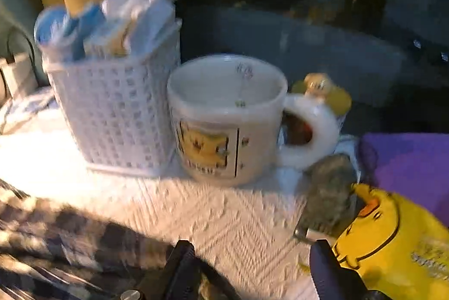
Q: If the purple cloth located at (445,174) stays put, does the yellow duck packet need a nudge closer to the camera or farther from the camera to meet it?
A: farther
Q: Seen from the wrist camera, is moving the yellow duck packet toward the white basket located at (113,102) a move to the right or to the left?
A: left
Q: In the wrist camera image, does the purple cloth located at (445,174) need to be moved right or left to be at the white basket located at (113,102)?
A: left
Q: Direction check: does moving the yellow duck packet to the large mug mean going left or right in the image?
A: left
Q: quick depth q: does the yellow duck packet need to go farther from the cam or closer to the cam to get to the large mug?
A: farther
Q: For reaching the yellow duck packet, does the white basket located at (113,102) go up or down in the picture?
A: down
